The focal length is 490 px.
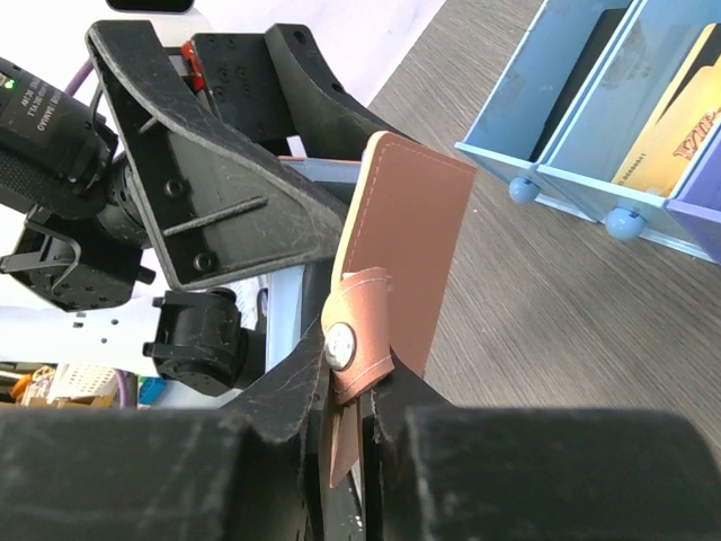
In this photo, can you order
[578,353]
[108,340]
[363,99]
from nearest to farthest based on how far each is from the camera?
[578,353]
[108,340]
[363,99]

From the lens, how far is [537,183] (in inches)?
11.90

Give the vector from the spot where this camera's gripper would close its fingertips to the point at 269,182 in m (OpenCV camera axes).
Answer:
(-0.024, -0.045, 0.003)

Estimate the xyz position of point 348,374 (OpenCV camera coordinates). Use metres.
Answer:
(-0.002, 0.021, 0.098)

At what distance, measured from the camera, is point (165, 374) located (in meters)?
0.44

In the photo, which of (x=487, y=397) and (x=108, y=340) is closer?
(x=487, y=397)

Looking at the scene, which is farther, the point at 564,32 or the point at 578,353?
the point at 564,32

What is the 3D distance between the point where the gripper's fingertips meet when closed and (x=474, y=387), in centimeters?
22.2

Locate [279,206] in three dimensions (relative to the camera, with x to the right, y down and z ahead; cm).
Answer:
(-2.6, -2.0, 15.5)

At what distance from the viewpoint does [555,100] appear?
0.34 meters

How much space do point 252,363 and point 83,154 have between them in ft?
0.94

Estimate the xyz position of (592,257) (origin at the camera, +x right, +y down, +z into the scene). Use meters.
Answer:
(0.147, -0.008, 0.310)

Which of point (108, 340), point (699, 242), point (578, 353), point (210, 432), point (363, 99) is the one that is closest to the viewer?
point (210, 432)

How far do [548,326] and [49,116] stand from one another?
0.30 m

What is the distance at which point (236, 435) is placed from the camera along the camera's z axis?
0.04 metres

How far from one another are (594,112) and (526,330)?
0.466 ft

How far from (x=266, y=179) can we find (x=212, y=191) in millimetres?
28

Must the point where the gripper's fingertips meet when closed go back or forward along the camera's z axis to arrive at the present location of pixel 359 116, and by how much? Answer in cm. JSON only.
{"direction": "forward", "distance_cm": 6.1}

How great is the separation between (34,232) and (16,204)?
68 mm

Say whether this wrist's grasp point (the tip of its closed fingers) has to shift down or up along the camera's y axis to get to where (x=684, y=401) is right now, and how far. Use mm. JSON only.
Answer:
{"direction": "down", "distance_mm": 49}

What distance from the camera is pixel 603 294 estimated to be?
296mm

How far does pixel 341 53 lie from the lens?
625 mm

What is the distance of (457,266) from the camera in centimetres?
39.7

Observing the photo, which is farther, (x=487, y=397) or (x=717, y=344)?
(x=487, y=397)

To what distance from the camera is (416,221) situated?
0.15m

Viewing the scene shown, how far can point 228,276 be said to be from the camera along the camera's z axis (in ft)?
0.57

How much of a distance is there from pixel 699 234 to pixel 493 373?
0.16 meters
